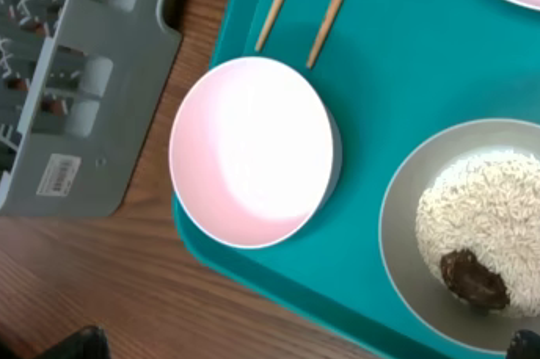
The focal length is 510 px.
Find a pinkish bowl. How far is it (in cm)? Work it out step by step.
Location: (255, 140)
Opposite edges: (190, 92), (312, 214)
Apparent span = sqrt((312 - 190)^2 + (214 - 92)^2) = 173 px
Real span: about 11.4 cm
Depth = focal length * real span / apparent span = 510 * 11.4 / 173 = 33.6 cm
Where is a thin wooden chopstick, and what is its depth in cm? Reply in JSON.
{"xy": [325, 25], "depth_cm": 34.3}
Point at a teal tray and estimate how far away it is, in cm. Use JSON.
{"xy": [443, 57], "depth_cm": 31.3}
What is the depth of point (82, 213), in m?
0.395
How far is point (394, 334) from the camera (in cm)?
32.5
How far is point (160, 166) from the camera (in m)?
0.411
